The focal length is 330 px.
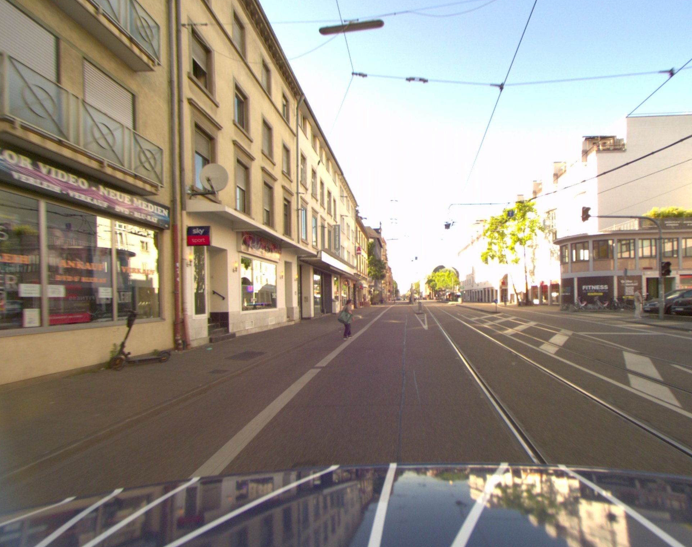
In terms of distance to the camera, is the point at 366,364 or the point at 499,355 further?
the point at 499,355

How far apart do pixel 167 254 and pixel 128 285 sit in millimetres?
1178

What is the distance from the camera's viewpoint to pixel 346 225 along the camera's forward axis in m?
35.6

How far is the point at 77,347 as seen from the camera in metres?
6.90

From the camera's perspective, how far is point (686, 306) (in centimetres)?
1446

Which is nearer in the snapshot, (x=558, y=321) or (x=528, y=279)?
(x=558, y=321)

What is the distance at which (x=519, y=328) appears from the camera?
1582cm

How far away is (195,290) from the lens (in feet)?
33.9

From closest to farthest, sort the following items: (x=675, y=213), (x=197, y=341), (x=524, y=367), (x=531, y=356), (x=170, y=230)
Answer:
(x=524, y=367)
(x=531, y=356)
(x=170, y=230)
(x=197, y=341)
(x=675, y=213)

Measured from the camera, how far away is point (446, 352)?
956cm

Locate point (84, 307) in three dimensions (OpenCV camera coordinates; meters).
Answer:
(-5.24, 0.75, 7.57)

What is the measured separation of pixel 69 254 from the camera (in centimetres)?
743

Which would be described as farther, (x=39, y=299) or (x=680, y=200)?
(x=680, y=200)

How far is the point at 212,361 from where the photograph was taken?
882cm

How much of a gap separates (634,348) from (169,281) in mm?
13910

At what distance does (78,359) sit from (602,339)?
15.5m

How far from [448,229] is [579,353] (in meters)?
11.0

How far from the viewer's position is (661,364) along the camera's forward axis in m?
6.83

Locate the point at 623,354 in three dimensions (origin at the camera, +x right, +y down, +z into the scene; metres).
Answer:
(7.98, 2.31, 8.21)

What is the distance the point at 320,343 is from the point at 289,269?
6.88 m

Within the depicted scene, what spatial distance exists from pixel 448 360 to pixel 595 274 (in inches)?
979

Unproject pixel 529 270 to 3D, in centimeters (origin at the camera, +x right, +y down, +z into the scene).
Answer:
(2886, -46, 4801)

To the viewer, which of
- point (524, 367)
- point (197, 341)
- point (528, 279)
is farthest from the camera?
point (528, 279)
